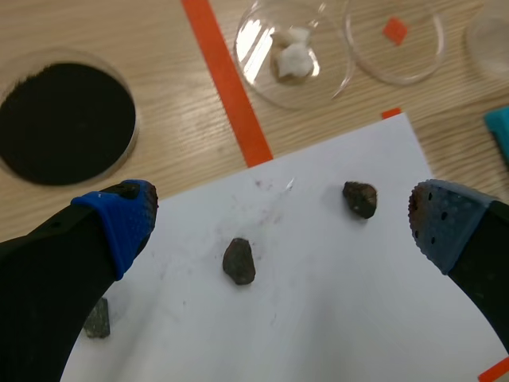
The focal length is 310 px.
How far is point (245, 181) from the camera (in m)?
0.217
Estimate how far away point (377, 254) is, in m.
0.227
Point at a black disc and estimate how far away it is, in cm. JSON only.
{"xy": [67, 118], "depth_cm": 20.0}
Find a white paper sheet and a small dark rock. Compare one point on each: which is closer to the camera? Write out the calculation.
White paper sheet: pixel (345, 302), depth ~ 21.6 cm
Small dark rock: pixel (237, 259), depth ~ 19.1 cm
Comparison: 19.1 < 21.6
Closer to the camera: small dark rock
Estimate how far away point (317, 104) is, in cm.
23.9
